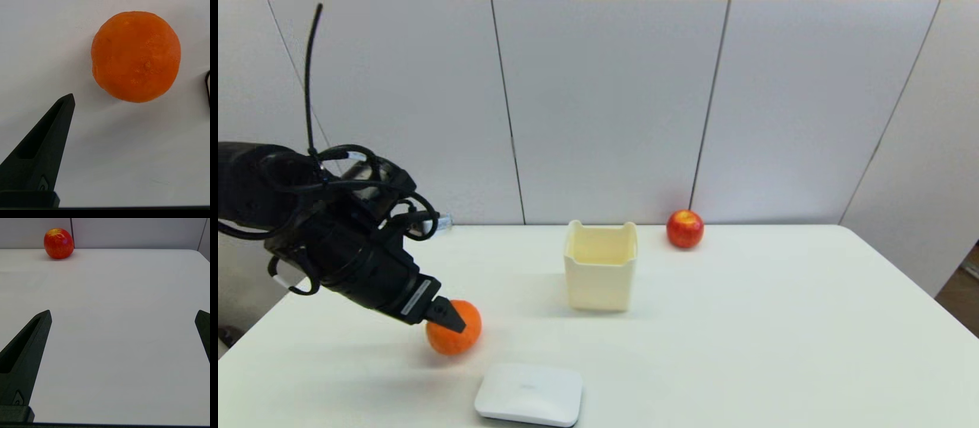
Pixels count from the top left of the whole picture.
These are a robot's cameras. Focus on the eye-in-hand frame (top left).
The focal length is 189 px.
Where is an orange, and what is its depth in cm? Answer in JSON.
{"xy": [136, 57], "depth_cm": 12.5}
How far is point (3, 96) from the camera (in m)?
0.194
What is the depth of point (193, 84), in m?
0.215
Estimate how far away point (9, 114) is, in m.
0.201
